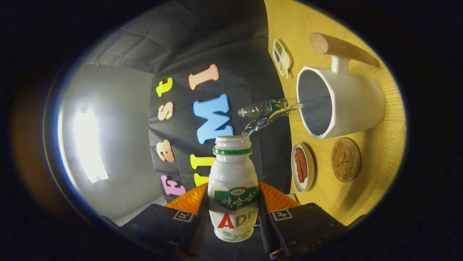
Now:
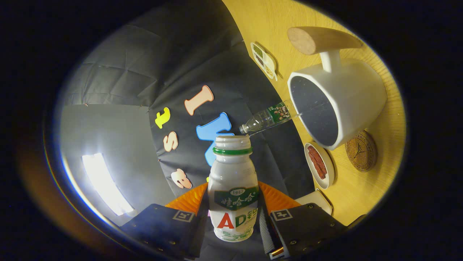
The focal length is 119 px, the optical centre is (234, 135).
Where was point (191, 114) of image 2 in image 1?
[192, 88]
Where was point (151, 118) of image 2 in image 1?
[153, 85]
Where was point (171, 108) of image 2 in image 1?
[175, 80]
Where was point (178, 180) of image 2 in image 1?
[162, 152]
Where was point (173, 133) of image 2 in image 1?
[170, 103]
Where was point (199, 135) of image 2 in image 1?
[195, 111]
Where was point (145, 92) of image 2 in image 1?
[156, 60]
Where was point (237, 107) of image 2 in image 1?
[239, 92]
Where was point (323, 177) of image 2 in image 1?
[302, 180]
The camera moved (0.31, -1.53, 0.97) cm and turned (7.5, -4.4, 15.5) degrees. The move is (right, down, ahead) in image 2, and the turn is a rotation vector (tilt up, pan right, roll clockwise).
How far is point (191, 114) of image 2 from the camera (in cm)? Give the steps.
Match in image 1: (192, 88)
Lens distortion: too large to triangulate
Estimated depth ≈ 91.1 cm
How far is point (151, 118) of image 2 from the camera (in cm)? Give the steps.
Match in image 1: (153, 85)
Lens distortion: too large to triangulate
Estimated depth ≈ 111.3 cm
